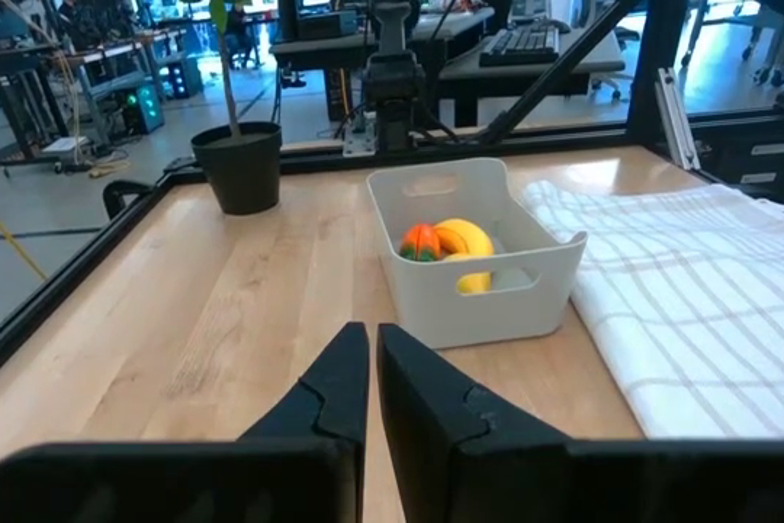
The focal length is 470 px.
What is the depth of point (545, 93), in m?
0.672
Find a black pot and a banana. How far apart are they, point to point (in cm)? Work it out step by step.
Black pot: at (238, 161), depth ≈ 58.4 cm
Banana: at (465, 240), depth ≈ 43.3 cm
Offset in the image plane ≈ 26.1 cm
Depth offset = 58.4 - 43.3 = 15.1 cm
Total distance = √(offset in the image plane² + depth offset²) = √(26.1² + 15.1²) = 30.2 cm
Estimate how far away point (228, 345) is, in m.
0.395
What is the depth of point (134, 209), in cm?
65.3
